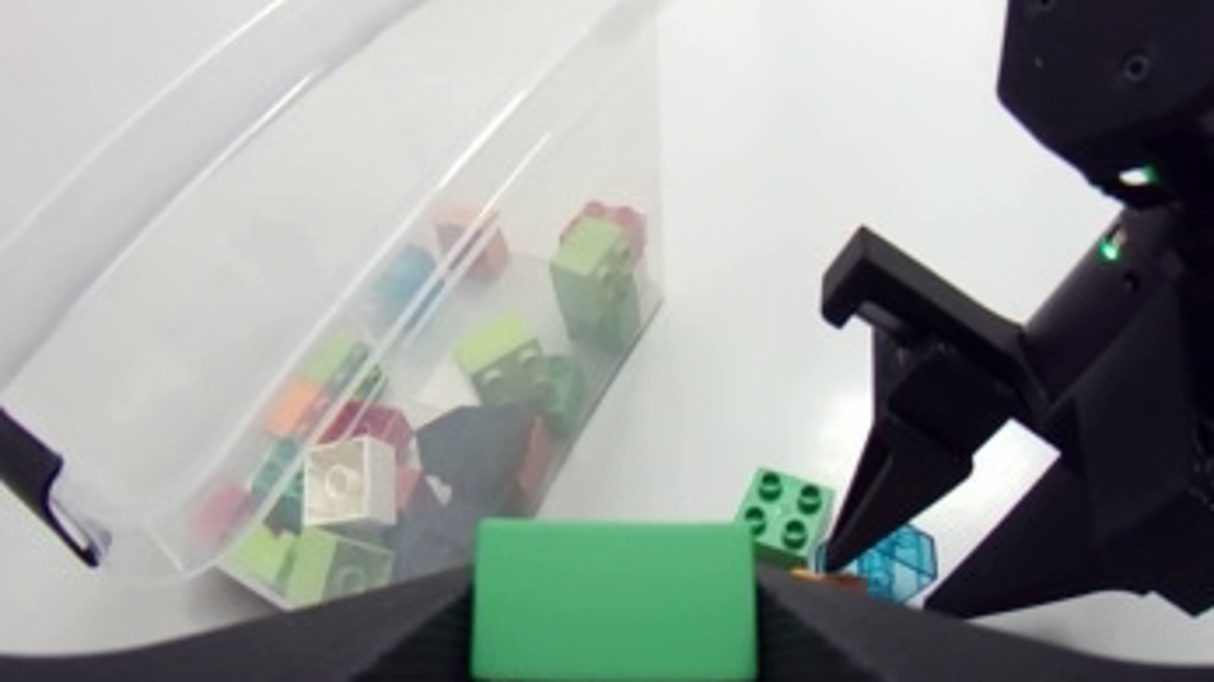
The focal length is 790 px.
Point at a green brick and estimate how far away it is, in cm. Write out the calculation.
Pixel: (610, 599)
Opposite edges: (477, 600), (753, 606)
Span in pixels = √((753 - 477)² + (606 - 600)²) = 276 px
True span ≈ 3.1 cm
Distance from the camera = focal length · true span / span in pixels = 790 · 3.1 / 276 = 8.9 cm
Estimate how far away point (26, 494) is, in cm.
14.4
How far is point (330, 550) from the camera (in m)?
0.203
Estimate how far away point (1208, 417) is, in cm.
14.4
